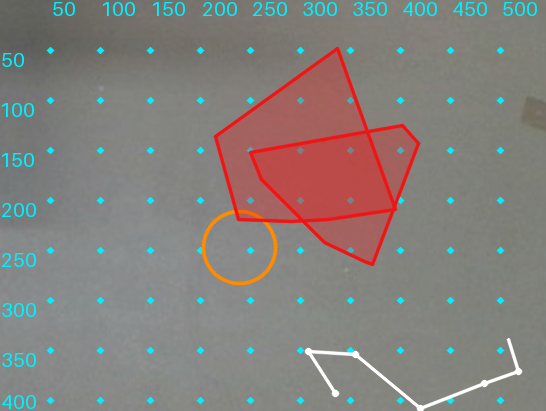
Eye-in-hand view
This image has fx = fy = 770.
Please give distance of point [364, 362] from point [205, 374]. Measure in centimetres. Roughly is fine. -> About 12 cm.
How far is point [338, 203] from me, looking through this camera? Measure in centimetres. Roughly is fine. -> About 62 cm.
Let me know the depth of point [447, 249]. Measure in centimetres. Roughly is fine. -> About 64 cm.
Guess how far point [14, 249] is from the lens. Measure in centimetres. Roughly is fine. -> About 57 cm.
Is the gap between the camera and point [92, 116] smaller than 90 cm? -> Yes.
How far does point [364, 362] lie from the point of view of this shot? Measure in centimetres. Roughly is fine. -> About 63 cm.
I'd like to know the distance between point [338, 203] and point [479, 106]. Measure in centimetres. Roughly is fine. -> About 14 cm.
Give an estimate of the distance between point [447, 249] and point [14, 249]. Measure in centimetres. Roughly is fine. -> About 34 cm.
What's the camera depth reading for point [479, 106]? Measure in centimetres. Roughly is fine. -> About 65 cm.
